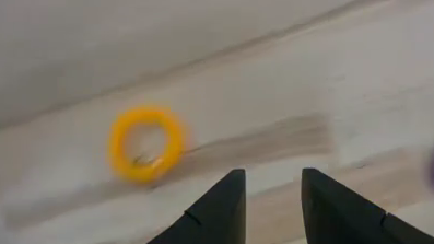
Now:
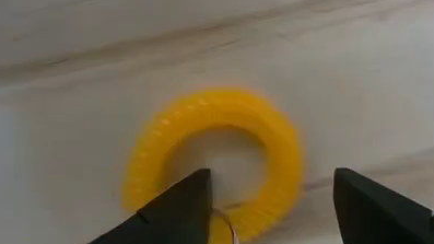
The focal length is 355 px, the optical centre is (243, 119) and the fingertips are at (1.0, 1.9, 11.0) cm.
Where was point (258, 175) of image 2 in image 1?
[165, 144]
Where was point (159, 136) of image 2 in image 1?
[116, 130]
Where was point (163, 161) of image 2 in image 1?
[118, 141]
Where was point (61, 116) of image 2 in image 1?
[83, 124]
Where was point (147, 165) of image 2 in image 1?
[111, 144]
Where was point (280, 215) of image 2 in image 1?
[173, 164]
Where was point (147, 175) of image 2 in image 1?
[111, 150]
